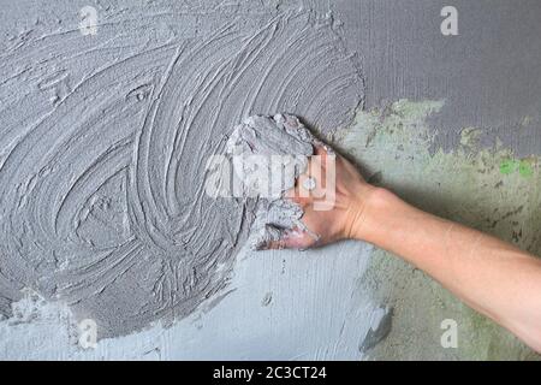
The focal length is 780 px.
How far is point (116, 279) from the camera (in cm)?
88.1
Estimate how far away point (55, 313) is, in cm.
87.2
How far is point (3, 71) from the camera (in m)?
0.787
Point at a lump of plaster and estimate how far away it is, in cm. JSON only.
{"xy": [271, 171], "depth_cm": 88.7}
